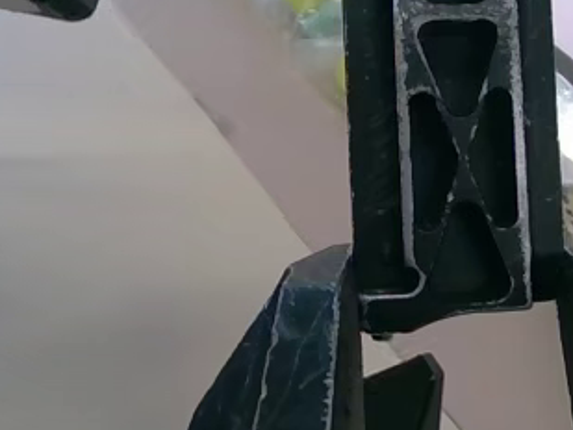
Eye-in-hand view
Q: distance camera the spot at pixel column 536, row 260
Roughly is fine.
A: Its depth is about 9 centimeters.
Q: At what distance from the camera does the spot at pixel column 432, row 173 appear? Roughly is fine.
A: Estimated at 9 centimeters.
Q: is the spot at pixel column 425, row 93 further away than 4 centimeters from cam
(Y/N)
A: Y
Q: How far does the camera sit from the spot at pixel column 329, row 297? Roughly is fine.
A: The spot at pixel column 329, row 297 sits about 8 centimeters away.
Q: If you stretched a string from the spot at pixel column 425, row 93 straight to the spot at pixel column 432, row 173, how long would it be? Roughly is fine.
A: Roughly 1 centimeter.
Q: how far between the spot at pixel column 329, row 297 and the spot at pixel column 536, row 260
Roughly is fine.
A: Roughly 3 centimeters in a straight line.
